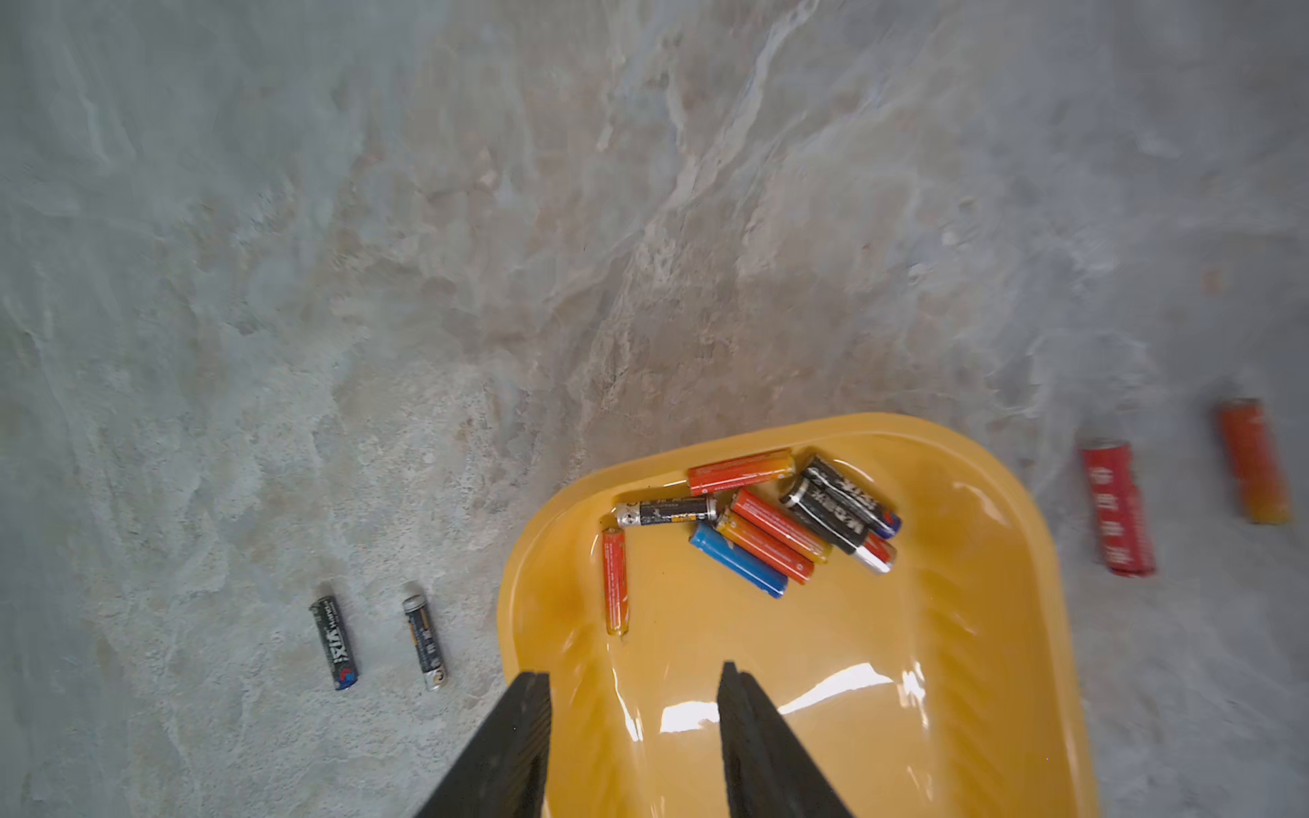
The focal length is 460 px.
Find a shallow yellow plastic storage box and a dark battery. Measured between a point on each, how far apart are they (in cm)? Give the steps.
Shallow yellow plastic storage box: pixel (915, 671), depth ≈ 18.7 cm
Dark battery: pixel (324, 609), depth ≈ 22.3 cm
Offset in the image plane ≈ 26.7 cm
Depth offset = 22.3 - 18.7 = 3.6 cm
Distance = √(offset in the image plane² + depth offset²) = √(26.7² + 3.6²) = 26.9 cm
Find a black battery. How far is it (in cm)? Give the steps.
Pixel: (820, 472)
Opposite edges: (809, 461), (896, 532)
Apparent span = √((896 - 809)² + (532 - 461)²) = 112 px
True span ≈ 4.2 cm
Depth = focal length × true span / apparent span = 460 × 4.2 / 112 = 17.2 cm
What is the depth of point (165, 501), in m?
0.234
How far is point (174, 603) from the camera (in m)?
0.238
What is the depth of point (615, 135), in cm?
18.7
